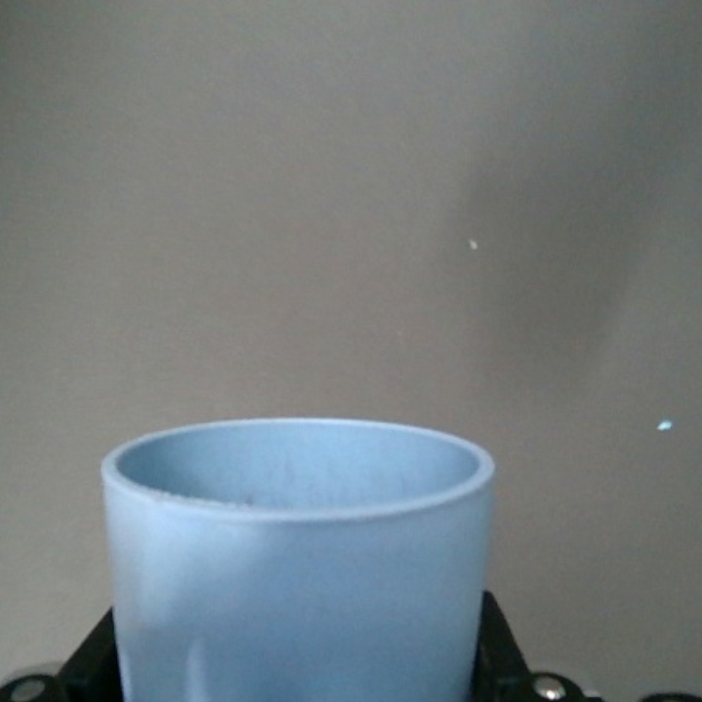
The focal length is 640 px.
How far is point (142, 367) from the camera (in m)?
0.383
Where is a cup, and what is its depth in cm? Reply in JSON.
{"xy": [301, 557], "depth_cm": 9.3}
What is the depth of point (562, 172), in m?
0.347
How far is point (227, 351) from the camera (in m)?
0.378
